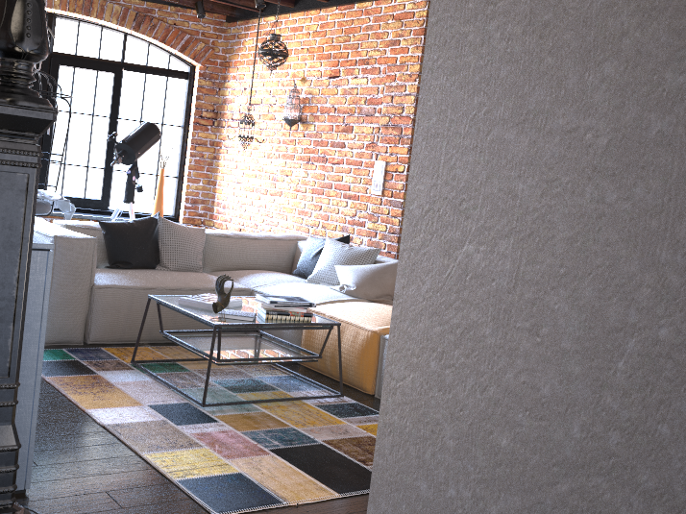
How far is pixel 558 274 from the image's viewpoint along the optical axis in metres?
0.69

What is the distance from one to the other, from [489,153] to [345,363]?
163 inches

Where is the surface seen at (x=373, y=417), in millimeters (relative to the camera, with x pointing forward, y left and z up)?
(4264, -149, -795)

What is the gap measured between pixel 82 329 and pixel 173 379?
2.82 ft

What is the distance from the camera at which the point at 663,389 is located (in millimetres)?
618

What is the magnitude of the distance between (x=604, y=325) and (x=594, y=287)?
0.03 m

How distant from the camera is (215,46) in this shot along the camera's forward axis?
8.42 meters

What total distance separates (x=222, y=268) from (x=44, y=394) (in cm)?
247

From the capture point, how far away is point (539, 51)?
0.72m

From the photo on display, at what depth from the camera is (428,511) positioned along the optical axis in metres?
0.80

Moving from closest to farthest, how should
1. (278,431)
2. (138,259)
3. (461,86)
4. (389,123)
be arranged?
(461,86) → (278,431) → (138,259) → (389,123)

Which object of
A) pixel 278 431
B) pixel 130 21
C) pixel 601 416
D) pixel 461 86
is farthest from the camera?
pixel 130 21

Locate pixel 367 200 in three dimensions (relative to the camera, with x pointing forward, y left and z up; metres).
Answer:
(6.58, -0.19, 0.44)

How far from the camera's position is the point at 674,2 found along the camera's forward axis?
2.03 feet

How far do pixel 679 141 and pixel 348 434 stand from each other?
135 inches

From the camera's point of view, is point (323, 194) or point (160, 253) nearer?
point (160, 253)

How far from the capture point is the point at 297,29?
7442 mm

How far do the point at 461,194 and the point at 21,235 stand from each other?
1.91 meters

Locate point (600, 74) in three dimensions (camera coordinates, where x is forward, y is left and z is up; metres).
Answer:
(0.67, -0.20, 0.14)

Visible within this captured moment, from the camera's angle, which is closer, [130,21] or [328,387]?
[328,387]

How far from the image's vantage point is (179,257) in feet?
19.1

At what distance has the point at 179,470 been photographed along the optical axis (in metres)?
3.21

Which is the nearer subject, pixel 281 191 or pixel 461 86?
pixel 461 86
